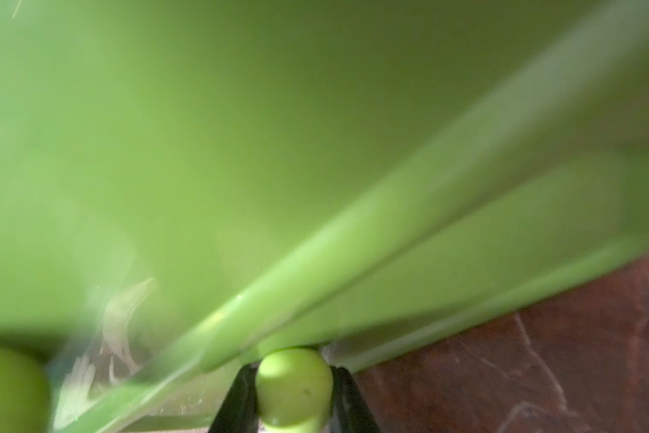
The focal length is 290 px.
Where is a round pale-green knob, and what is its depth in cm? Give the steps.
Location: (293, 393)
Edges: (256, 395), (333, 395)
Apparent size = 333 - 256 = 77 px
True size: about 2.1 cm
Distance = focal length * true size / apparent size = 290 * 2.1 / 77 = 7.9 cm
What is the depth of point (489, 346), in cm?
9.0
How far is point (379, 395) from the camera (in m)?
0.108
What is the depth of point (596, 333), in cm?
7.5
